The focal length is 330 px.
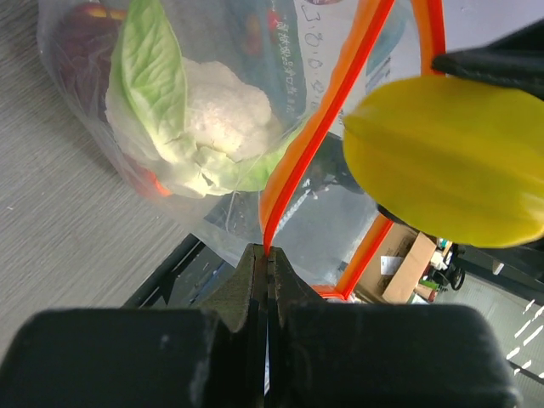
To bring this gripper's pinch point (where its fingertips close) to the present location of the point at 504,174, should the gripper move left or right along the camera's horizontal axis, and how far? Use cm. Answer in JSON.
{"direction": "right", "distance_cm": 7.8}

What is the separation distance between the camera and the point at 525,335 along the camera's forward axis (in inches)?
142.74

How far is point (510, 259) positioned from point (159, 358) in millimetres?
172

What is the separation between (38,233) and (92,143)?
0.301 feet

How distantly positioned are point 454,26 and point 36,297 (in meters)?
0.748

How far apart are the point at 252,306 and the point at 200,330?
0.147ft

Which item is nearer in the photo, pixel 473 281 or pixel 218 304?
pixel 218 304

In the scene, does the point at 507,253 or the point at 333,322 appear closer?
the point at 333,322

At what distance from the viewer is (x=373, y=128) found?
13.0cm

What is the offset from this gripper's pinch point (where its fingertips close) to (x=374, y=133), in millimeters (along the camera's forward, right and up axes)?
(-19, 43, 47)

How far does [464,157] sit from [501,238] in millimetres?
32

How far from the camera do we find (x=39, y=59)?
24.6 centimetres

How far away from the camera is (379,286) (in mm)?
1336

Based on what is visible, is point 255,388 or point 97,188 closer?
point 255,388

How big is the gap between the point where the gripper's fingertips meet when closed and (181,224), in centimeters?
29.3

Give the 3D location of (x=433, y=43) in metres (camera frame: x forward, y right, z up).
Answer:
(0.125, 0.061, 0.062)

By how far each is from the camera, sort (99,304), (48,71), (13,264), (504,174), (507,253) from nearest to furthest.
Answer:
(504,174), (507,253), (48,71), (13,264), (99,304)

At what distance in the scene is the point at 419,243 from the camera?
1.376 meters

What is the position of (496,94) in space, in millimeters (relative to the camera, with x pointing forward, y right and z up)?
(118, 80, 40)

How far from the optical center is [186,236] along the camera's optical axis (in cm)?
44.8

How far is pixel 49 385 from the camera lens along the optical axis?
0.029 meters

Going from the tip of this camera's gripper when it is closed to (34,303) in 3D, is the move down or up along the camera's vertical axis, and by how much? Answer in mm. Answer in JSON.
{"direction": "down", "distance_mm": 73}

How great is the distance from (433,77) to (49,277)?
0.349 metres

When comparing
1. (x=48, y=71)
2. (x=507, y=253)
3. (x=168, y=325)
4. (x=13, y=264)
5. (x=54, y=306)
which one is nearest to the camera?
(x=168, y=325)

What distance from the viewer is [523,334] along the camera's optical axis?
3641 mm

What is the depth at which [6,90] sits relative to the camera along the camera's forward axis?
9.35 inches

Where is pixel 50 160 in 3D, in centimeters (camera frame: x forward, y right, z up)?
(27.6, -18.6, 3.8)
